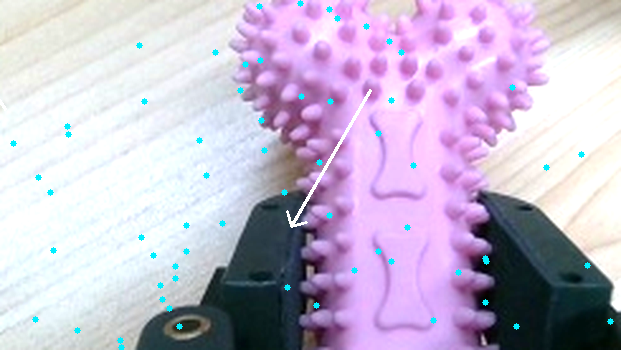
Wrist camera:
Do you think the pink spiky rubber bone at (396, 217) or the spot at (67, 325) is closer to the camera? the pink spiky rubber bone at (396, 217)
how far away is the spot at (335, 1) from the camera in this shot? roughly 8.8 cm
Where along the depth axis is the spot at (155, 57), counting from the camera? roughly 14.5 cm
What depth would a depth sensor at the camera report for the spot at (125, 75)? roughly 14.3 cm
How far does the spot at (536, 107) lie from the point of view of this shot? roughly 14.3 cm
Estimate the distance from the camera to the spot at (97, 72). roughly 14.3 cm
